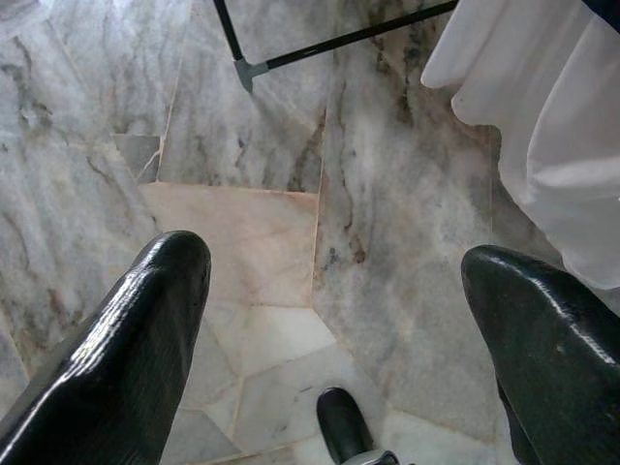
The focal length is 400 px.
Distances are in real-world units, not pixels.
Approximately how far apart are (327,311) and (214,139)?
1.267 feet

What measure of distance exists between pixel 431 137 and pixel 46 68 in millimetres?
796

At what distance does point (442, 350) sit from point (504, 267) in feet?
2.04

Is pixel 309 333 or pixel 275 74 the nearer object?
pixel 309 333

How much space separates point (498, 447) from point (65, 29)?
45.09 inches

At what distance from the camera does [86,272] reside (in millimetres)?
704

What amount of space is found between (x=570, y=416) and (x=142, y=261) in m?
0.08

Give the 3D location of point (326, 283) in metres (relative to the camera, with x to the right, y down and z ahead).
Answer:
(0.027, 0.091, 0.678)

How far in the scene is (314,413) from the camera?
635 millimetres

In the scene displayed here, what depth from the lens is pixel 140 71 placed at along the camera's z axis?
0.80m

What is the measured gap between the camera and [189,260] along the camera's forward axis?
8.5 centimetres

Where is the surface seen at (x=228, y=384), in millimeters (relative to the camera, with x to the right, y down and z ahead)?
(-139, 256, 651)

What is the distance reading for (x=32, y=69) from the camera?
80.9cm

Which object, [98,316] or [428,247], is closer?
[98,316]

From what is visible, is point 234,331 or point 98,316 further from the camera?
point 234,331

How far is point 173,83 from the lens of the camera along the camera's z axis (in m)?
0.78

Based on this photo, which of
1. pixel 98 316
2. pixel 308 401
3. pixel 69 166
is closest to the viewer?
pixel 98 316

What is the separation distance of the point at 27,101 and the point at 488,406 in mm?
1035

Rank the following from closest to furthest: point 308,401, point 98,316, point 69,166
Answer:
1. point 98,316
2. point 308,401
3. point 69,166

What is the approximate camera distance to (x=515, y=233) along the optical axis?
2.244 ft

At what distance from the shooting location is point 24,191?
0.74m

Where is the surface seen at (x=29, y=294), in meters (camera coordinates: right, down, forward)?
(-0.508, 0.114, 0.701)

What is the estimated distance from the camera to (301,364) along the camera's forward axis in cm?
65.2
